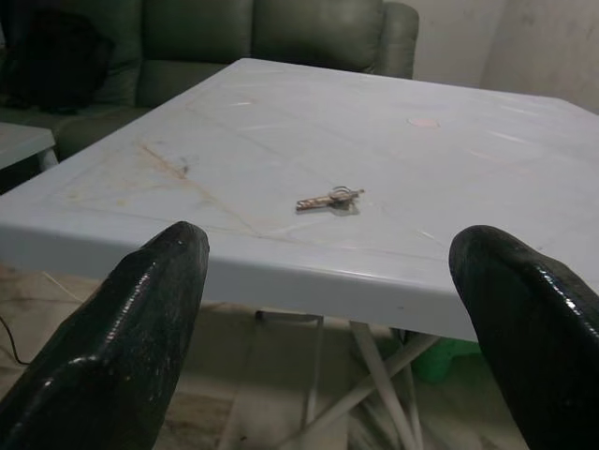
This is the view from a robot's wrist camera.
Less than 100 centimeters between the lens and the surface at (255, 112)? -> Yep.
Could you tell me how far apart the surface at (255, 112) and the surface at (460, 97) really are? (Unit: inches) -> 18.7 inches.
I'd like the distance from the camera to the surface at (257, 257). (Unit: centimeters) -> 25.3 centimeters.
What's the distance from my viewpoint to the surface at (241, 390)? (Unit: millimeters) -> 913 millimeters.
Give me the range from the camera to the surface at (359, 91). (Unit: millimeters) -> 752 millimeters.
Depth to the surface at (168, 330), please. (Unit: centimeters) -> 7.3 centimeters.
